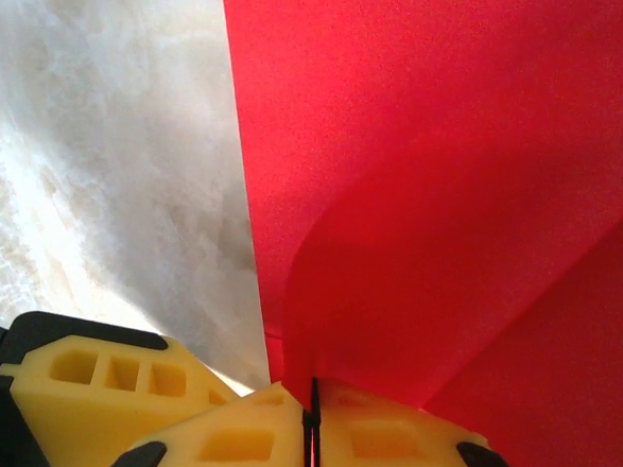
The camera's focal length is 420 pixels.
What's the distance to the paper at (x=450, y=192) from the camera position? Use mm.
Depth: 73 millimeters.
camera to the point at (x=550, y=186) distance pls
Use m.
Around 0.064 meters.
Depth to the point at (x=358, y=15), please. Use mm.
Around 72 millimeters.
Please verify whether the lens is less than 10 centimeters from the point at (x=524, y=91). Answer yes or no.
Yes.
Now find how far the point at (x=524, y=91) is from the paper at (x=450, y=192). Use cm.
It's about 1.9 centimeters.
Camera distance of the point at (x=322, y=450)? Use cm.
That's 6.2 centimeters.
